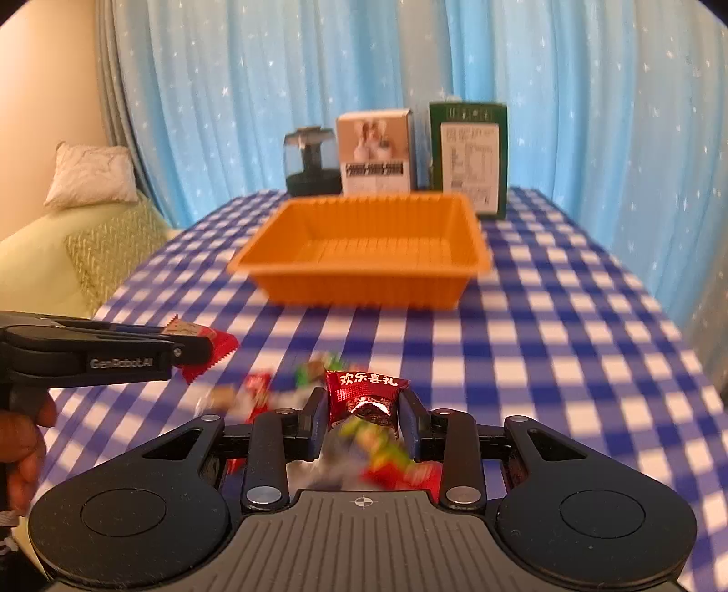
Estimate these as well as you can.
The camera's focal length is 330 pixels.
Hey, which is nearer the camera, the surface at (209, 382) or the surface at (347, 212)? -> The surface at (209, 382).
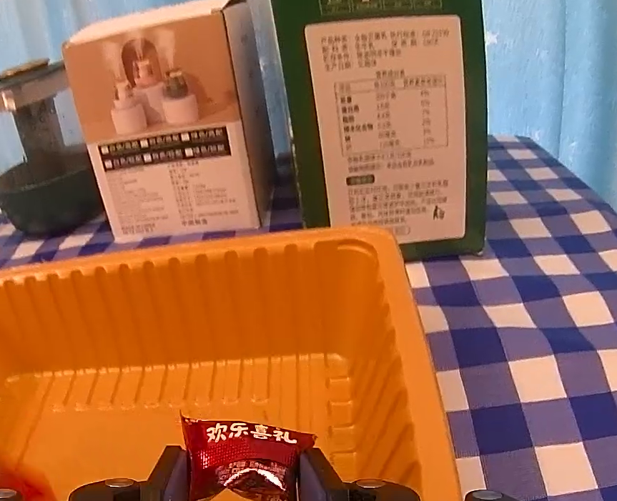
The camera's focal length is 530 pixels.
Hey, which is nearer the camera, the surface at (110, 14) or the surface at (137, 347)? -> The surface at (137, 347).
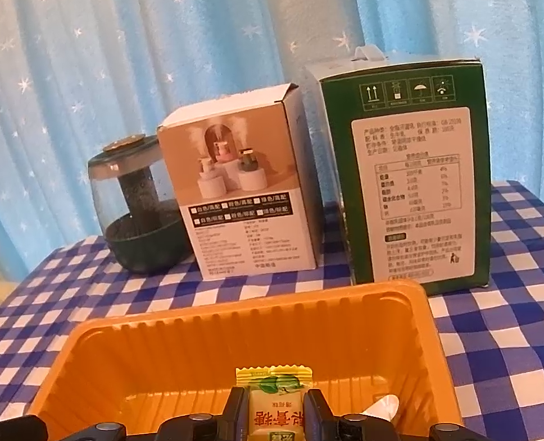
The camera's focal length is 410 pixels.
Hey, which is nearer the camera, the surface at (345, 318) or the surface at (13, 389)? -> The surface at (345, 318).
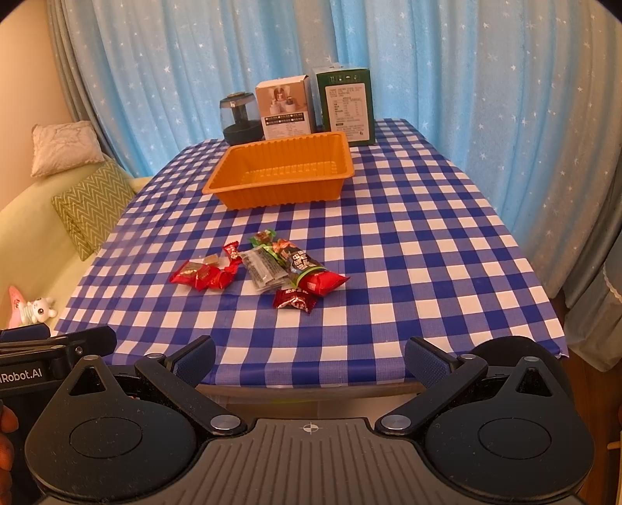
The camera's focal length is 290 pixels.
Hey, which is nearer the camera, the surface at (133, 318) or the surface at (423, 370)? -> The surface at (423, 370).
